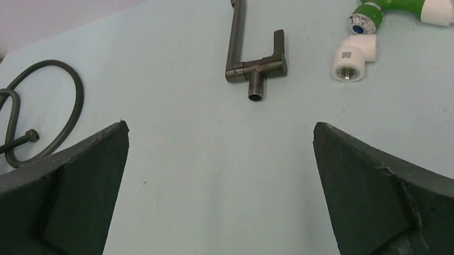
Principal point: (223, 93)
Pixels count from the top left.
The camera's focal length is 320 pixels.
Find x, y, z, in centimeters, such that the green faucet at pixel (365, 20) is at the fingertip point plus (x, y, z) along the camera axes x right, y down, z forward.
(18.3, -11.1, 25.6)
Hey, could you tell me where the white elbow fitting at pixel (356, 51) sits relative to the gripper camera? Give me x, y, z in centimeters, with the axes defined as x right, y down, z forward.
(15.9, -5.1, 37.9)
